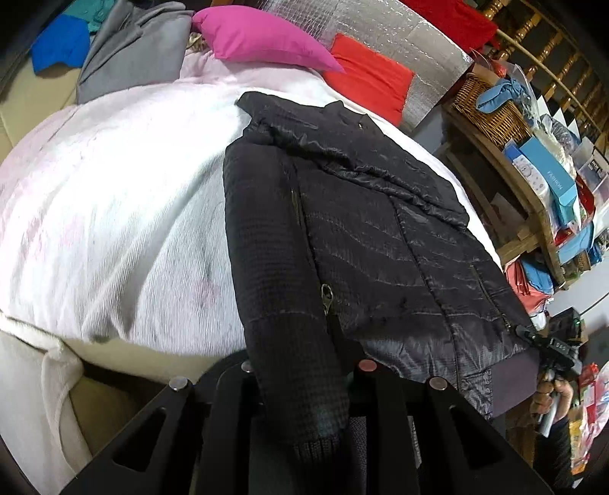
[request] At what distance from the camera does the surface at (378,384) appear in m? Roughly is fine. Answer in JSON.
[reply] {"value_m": 0.07}
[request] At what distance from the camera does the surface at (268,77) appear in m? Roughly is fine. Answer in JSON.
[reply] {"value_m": 0.46}
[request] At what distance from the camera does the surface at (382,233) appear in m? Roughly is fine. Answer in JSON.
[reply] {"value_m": 0.27}
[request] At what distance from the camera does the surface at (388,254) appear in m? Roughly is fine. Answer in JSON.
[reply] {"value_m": 0.26}
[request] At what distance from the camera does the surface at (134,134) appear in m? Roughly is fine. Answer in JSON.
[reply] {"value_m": 0.22}
